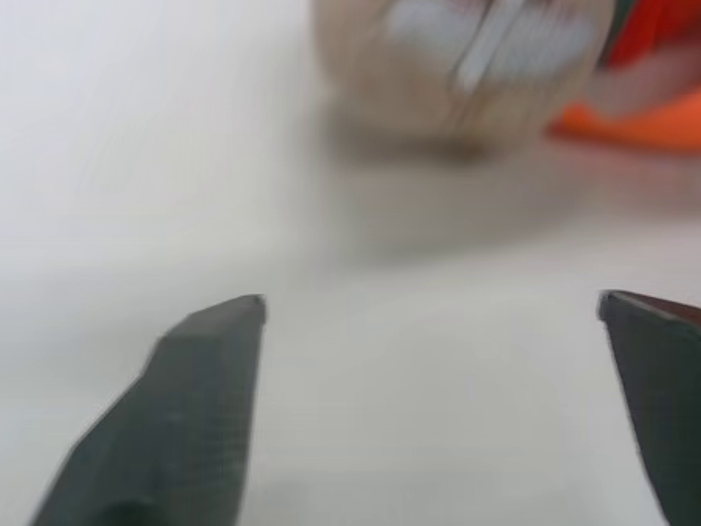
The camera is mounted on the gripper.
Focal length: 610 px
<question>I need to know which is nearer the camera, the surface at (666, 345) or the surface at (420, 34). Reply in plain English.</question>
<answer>Between the surface at (666, 345) and the surface at (420, 34), the one more in the foreground is the surface at (666, 345).</answer>
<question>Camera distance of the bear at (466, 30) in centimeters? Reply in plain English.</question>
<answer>The bear at (466, 30) sits 15.9 centimetres from the camera.</answer>
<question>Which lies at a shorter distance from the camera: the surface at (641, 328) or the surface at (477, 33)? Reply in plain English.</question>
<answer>In the depth comparison of the surface at (641, 328) and the surface at (477, 33), the closer one is the surface at (641, 328).</answer>
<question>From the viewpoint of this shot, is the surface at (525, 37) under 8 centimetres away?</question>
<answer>no</answer>
